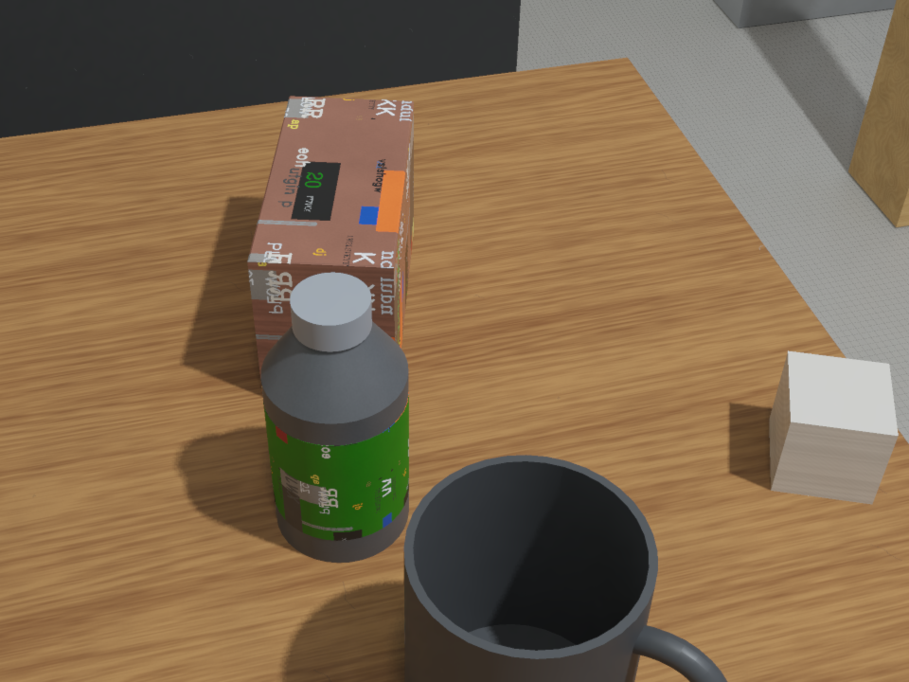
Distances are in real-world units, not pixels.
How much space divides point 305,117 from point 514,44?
51.5 centimetres

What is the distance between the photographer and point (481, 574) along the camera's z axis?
1.581 feet

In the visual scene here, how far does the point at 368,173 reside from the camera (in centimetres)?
59.5

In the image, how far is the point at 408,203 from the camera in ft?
2.087

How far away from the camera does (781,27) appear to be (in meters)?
2.270

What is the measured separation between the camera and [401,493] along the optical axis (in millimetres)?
529

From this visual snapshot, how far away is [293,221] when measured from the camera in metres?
0.567

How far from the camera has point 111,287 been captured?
25.94 inches

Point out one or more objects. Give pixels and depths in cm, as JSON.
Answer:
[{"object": "box", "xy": [336, 209], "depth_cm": 57.4}, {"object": "block", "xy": [831, 427], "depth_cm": 53.6}]

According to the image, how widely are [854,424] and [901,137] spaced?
4.502 ft

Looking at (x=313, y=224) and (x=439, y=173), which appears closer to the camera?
(x=313, y=224)

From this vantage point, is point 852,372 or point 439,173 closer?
point 852,372

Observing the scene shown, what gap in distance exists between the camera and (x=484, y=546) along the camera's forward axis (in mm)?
470

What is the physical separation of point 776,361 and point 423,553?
26.2 cm

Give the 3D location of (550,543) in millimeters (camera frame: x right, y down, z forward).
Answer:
(35, 74, 470)

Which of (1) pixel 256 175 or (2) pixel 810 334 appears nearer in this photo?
(2) pixel 810 334

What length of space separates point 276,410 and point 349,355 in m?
0.037

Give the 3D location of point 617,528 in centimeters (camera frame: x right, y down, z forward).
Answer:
(5.6, 6.4, 44.0)
